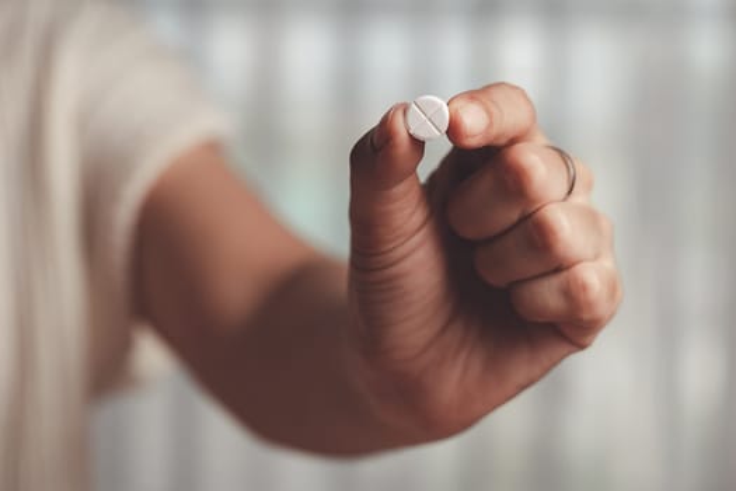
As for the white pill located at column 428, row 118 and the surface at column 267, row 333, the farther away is the surface at column 267, row 333.
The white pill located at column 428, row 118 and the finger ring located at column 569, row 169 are 0.059 metres apart.
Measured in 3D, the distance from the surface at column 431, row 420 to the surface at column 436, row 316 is 0.035 metres.
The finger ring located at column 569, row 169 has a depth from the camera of 0.424 metres.
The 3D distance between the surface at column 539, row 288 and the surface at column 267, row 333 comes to 0.183 metres.
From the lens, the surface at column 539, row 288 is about 0.420 metres away.
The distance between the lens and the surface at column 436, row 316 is 0.443 metres.
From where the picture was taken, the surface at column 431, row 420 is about 0.459 metres away.
